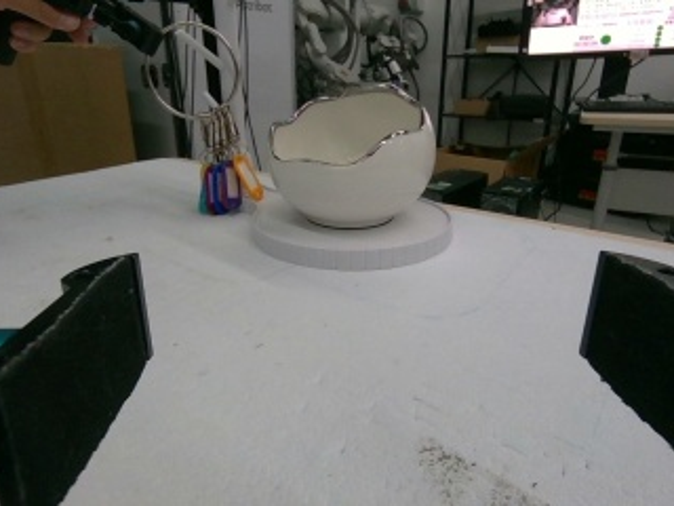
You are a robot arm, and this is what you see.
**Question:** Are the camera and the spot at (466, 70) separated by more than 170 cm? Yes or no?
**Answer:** Yes.

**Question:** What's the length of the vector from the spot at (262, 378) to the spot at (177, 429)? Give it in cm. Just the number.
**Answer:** 4.4

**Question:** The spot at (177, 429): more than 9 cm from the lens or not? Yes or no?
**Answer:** Yes.

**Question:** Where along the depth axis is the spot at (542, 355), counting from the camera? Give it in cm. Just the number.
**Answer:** 23.0

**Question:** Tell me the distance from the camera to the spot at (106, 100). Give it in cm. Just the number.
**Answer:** 157.7

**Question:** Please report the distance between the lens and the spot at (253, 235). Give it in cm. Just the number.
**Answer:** 37.6

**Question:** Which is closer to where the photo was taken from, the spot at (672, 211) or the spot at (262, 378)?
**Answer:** spot at (262, 378)

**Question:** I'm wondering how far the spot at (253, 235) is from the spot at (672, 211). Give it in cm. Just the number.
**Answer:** 174.5

